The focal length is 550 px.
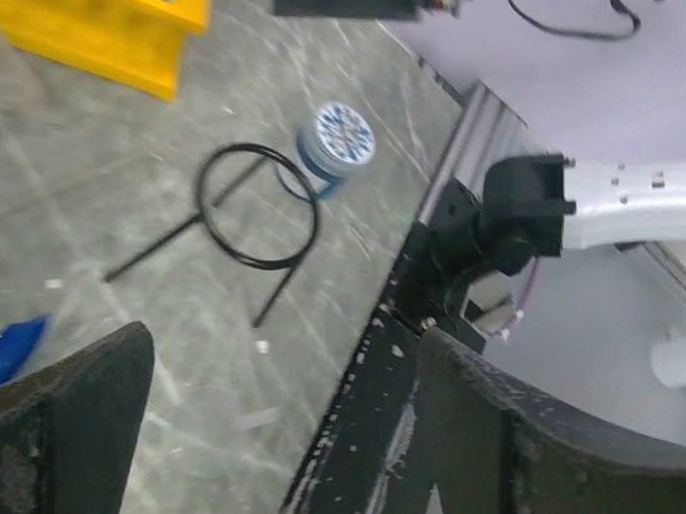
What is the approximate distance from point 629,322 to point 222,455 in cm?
58.5

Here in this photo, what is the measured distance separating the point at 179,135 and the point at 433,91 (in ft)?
1.146

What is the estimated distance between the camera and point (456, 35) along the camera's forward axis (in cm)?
70.0

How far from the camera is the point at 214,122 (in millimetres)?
477

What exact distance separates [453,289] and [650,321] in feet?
1.236

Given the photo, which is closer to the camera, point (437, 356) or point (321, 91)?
point (437, 356)

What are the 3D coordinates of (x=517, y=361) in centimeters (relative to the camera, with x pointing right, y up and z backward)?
(18.4, -11.1, -58.5)

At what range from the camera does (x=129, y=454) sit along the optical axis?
126 mm

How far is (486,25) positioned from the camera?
0.678 metres

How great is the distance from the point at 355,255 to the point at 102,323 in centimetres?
23.7

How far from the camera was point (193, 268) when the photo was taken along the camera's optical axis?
417 millimetres

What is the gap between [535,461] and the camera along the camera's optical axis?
0.074m

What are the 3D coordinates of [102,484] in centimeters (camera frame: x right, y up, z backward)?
(-5.0, -4.8, -10.8)

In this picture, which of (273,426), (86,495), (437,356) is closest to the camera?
(86,495)

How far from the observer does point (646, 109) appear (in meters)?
0.684

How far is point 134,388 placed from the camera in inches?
5.03

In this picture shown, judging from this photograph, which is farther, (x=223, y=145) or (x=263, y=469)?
(x=223, y=145)

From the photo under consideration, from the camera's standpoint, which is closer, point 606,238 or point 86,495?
point 86,495

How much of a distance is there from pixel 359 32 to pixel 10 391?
621 millimetres

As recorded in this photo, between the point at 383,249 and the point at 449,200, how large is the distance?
11.9 centimetres

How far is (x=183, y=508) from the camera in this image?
1.155 feet

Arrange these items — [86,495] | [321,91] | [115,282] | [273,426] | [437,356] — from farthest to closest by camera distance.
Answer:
[321,91] → [273,426] → [115,282] → [437,356] → [86,495]

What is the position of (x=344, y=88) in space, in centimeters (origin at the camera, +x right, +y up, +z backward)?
(0.0, 18.0, -58.7)
